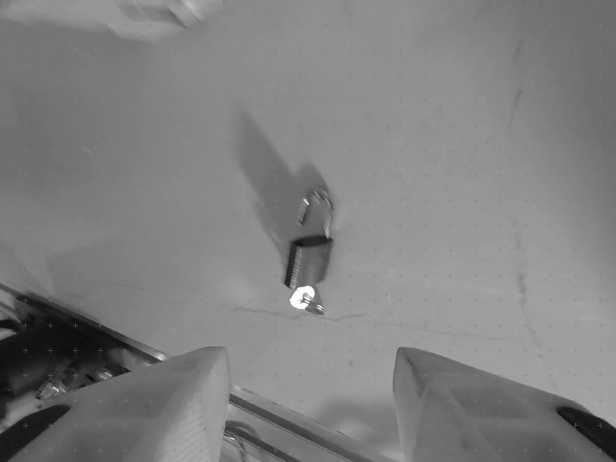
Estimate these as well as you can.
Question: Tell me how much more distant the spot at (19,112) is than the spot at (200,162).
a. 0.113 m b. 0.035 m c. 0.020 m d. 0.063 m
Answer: a

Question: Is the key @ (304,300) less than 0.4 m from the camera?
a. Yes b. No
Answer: a

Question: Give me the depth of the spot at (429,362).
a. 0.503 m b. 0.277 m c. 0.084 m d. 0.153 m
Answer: c

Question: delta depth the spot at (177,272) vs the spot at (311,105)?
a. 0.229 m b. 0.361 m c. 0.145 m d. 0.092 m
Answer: d

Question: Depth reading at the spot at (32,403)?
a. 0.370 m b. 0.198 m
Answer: a

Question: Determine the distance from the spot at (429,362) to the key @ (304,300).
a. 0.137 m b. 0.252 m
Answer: a

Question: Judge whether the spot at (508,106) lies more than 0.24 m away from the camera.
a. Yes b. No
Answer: b

